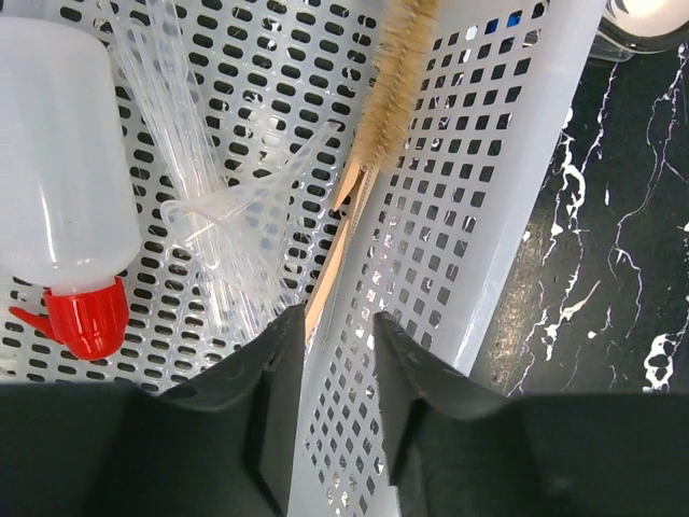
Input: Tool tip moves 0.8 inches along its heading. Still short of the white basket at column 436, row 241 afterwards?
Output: yep
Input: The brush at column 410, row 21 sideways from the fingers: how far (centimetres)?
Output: 3.5 right
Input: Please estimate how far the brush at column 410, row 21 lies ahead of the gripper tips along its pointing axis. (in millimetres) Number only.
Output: 158
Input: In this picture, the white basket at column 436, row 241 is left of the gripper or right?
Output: right
